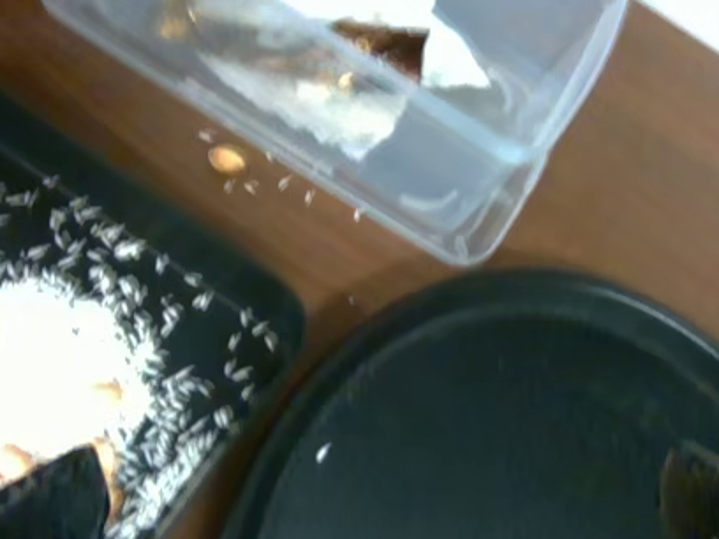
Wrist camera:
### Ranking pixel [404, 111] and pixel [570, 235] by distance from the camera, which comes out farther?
Pixel [570, 235]

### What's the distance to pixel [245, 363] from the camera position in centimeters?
29.4 centimetres

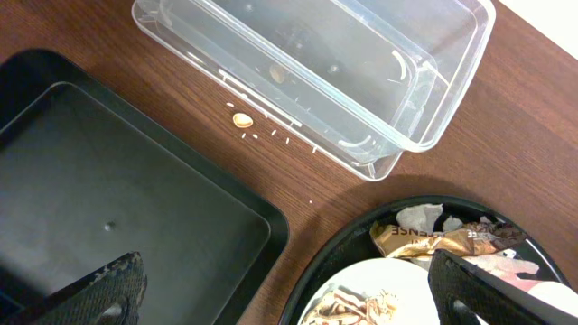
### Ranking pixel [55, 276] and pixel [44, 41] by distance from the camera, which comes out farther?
Pixel [44, 41]

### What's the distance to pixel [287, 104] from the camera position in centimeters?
31.4 centimetres

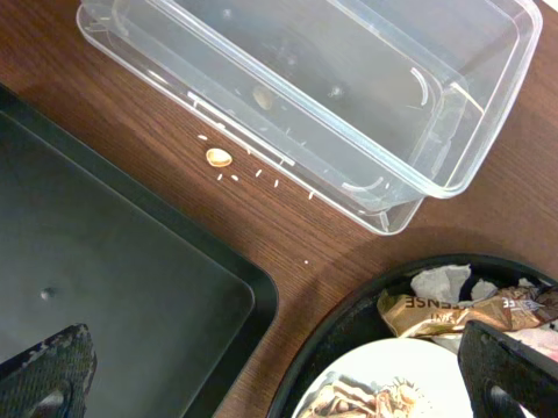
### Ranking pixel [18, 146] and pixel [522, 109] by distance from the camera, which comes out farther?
Pixel [522, 109]

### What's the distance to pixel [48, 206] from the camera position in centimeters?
27.1 centimetres

